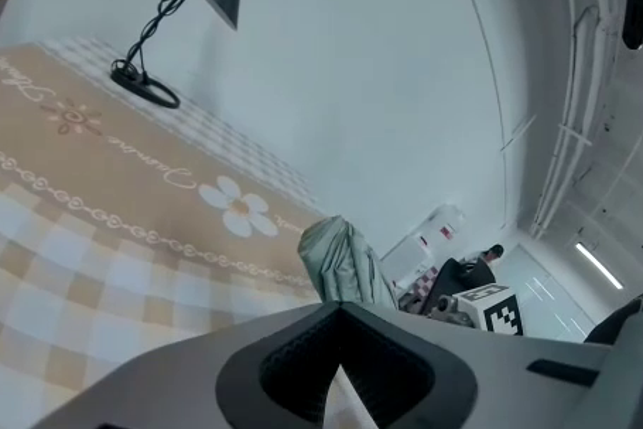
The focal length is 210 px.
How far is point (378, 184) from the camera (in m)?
1.362
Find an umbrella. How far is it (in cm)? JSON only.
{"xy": [339, 261], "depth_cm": 19.5}
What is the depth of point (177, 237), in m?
0.247
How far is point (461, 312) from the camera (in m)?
0.213
